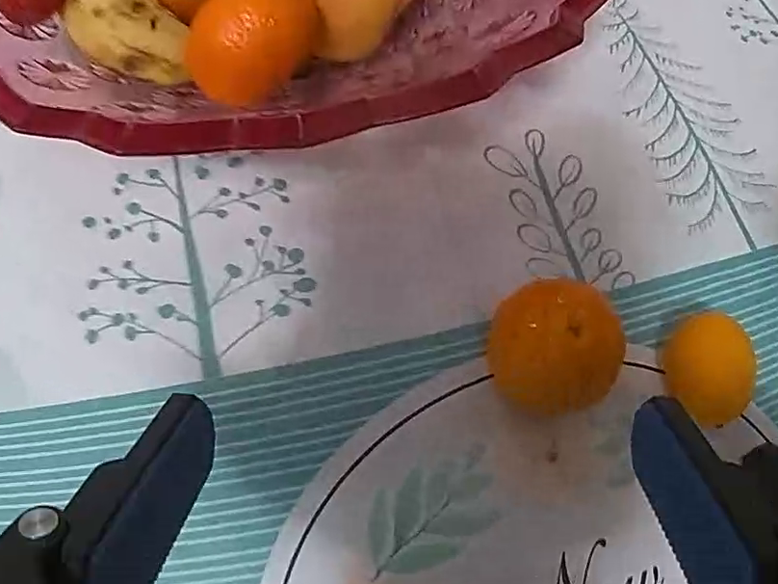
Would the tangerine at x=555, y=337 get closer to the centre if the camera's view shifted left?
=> no
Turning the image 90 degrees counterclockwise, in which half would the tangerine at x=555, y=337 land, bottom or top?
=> top
